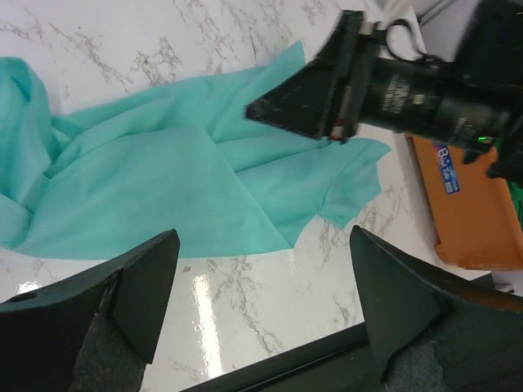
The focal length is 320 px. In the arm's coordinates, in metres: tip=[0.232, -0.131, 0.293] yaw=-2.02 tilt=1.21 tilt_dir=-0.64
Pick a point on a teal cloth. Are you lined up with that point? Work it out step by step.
Teal cloth: pixel (102, 177)
Going straight down, the gripper lands at: (159, 270)
Error right in the image ≈ -0.077 m
Error up in the image ≈ 0.106 m
Image right, in the arm's axes = (cos(yaw), sin(yaw)) = (cos(-2.02), sin(-2.02)) = (-0.434, -0.901)
Image up, in the arm's axes = (-sin(yaw), cos(yaw)) = (0.901, -0.434)
Move = error right × image right + error up × image up = -0.077 × (-0.434, -0.901) + 0.106 × (0.901, -0.434) = (0.129, 0.023) m
Target = tip + move = (0.232, -0.131) + (0.129, 0.023) = (0.361, -0.108) m
Distance to move = √(0.129² + 0.023²) = 0.131 m
Lined up (within 0.02 m)? 0.131 ≥ 0.02, so no
